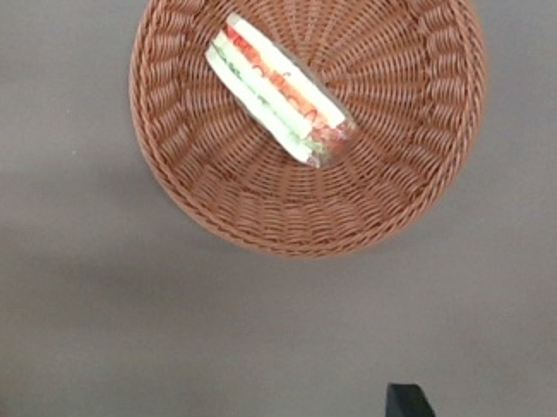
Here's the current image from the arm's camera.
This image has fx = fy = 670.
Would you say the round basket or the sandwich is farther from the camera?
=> round basket
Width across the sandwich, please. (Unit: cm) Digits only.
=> 5.2
